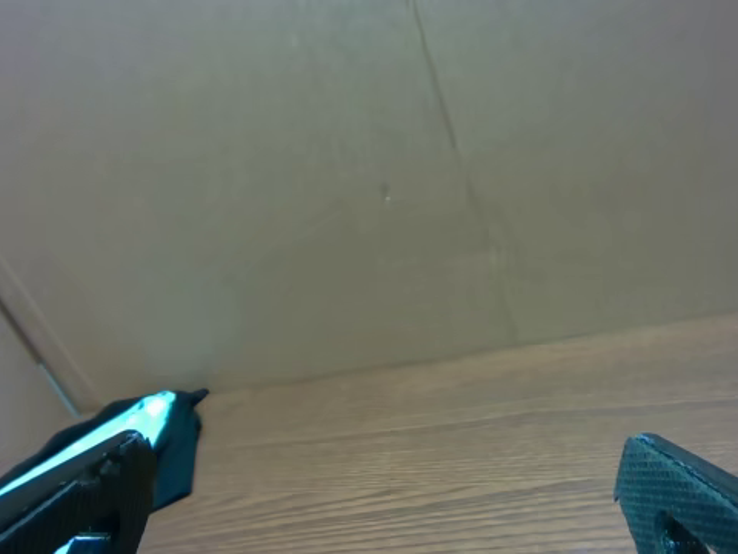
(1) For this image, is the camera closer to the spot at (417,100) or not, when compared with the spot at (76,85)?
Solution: yes
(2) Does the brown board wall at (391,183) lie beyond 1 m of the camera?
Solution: no
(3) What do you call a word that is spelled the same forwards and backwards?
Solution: It is called a palindrome.
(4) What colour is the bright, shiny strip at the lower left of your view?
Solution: It is a pale cyan or turquoise colour.
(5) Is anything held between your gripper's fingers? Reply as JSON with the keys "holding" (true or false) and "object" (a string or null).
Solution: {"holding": false, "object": null}
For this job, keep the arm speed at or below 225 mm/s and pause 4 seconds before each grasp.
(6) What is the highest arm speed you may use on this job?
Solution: The highest arm speed allowed is 225 mm/s.
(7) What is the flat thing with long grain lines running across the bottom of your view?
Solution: It is a wooden surface, such as a tabletop or board.
